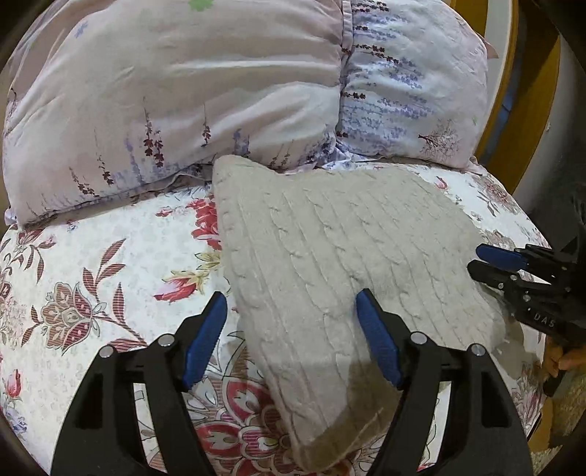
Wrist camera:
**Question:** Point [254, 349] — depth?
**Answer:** Measured from the camera, point [254, 349] is 9.7 centimeters away.

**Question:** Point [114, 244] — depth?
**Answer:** Measured from the camera, point [114, 244] is 17.5 centimeters away.

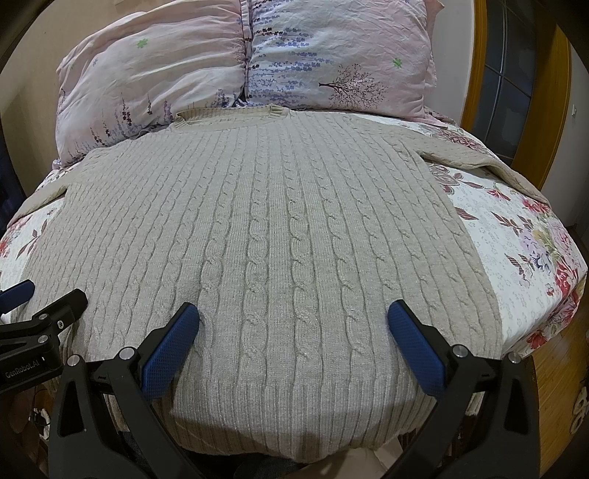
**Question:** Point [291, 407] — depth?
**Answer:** Measured from the camera, point [291, 407] is 8.5 centimeters away.

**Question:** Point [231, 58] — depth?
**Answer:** Measured from the camera, point [231, 58] is 32.8 centimeters away.

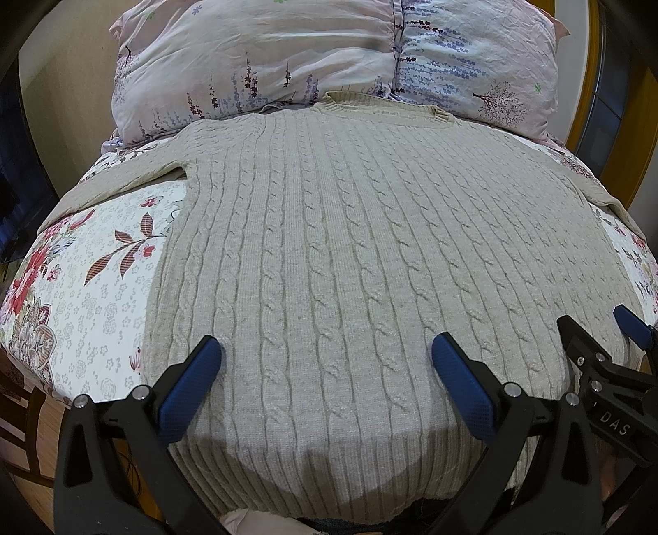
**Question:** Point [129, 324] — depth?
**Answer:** Measured from the camera, point [129, 324] is 12.2 centimeters away.

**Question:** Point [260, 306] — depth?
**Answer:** Measured from the camera, point [260, 306] is 12.7 centimeters away.

